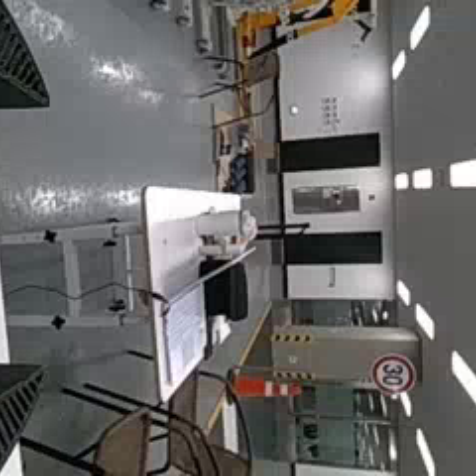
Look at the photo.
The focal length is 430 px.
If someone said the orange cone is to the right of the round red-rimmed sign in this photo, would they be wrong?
Yes
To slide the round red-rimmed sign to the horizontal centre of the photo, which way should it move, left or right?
Left
